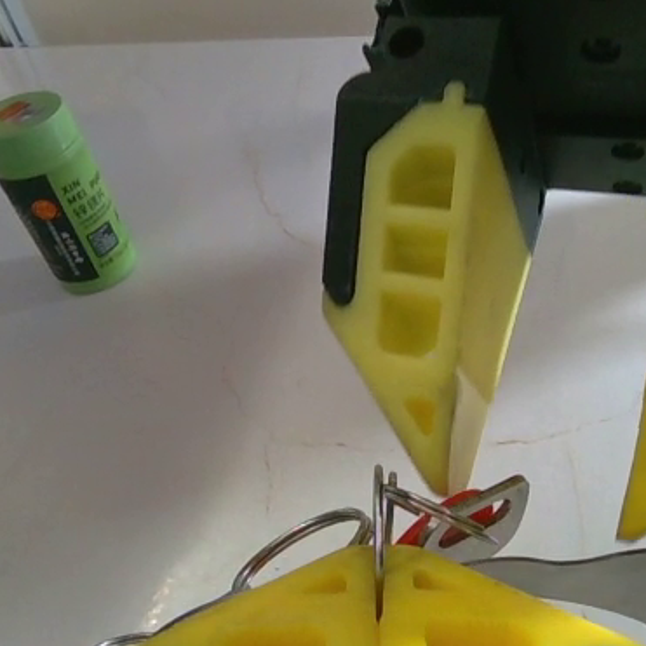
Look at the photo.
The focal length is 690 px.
Q1. What translation of the gripper, in its own frame, lands the fingertips on the green cylinder at [26, 134] (centimetres)?
A1. left by 17.5, up by 1.3, forward by 27.9

